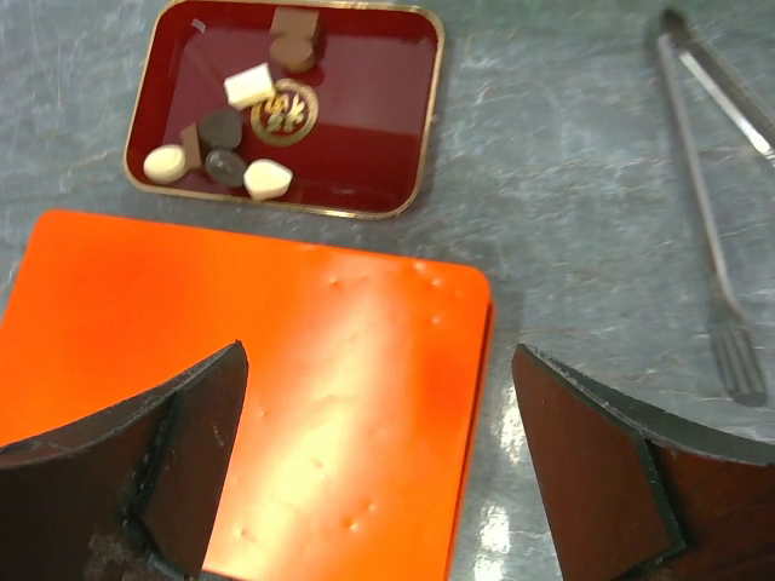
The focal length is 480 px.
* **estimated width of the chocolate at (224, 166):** 0.031 meters
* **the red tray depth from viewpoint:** 0.372 meters
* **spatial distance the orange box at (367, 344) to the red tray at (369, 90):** 0.212 meters
